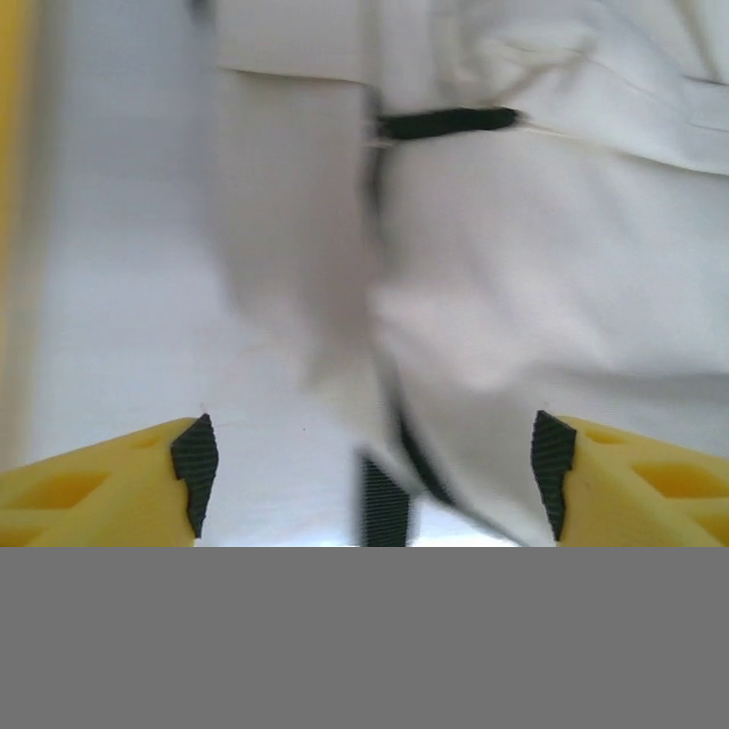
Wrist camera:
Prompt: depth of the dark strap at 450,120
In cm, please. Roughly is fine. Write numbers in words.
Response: seventeen centimetres

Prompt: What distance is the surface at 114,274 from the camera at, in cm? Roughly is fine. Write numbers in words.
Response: sixteen centimetres

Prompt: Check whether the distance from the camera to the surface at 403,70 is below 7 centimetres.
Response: no

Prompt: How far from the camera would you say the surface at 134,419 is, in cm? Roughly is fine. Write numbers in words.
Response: sixteen centimetres

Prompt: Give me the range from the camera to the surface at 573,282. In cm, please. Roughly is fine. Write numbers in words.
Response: eighteen centimetres

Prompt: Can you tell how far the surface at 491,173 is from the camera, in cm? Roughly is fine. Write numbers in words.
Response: eighteen centimetres

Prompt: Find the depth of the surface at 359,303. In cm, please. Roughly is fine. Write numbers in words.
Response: sixteen centimetres

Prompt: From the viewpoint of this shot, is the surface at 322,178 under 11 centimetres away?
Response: no

